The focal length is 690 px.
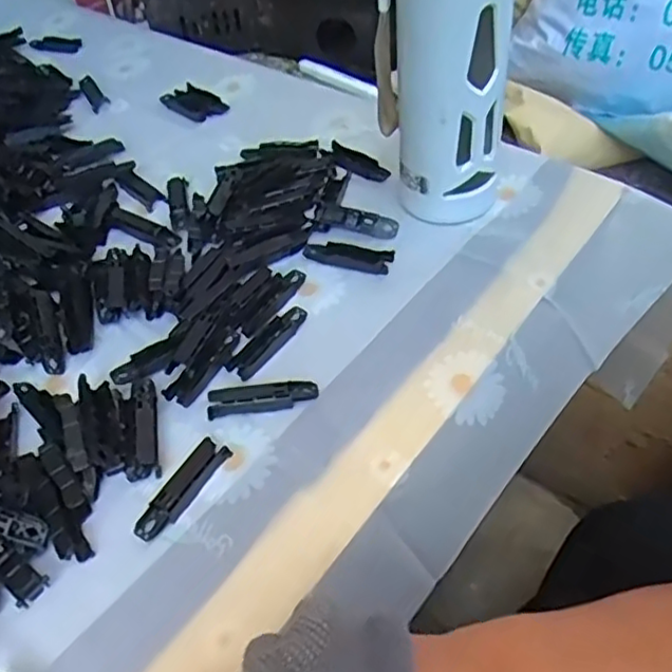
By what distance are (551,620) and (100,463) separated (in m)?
0.243

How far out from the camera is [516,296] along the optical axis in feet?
1.457

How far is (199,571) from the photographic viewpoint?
35.0 centimetres

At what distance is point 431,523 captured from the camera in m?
0.375

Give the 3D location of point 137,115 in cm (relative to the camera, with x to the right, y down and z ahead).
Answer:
(-18.4, -20.5, 63.8)

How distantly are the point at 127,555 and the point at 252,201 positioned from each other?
273mm

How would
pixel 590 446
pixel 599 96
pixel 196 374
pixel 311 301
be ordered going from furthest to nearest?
pixel 590 446
pixel 599 96
pixel 311 301
pixel 196 374

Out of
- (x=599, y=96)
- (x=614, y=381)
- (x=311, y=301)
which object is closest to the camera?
(x=311, y=301)

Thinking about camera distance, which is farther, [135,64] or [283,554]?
[135,64]

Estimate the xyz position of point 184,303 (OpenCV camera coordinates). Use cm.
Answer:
(-10.2, -2.2, 46.0)

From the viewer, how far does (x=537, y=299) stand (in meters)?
0.441

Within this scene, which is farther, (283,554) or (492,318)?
(492,318)

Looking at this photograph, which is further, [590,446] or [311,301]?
[590,446]

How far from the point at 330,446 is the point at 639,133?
41.3cm

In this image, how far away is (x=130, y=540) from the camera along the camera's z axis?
0.363 m

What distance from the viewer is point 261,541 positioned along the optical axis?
358 mm

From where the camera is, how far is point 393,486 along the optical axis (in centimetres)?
37.1

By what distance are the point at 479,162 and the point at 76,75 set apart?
0.452 metres

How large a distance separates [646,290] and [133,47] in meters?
0.576

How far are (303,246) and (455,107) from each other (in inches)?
5.56

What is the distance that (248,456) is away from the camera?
388 millimetres

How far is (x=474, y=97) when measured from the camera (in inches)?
16.79

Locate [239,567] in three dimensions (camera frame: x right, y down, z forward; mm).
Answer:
(-49, 118, 350)
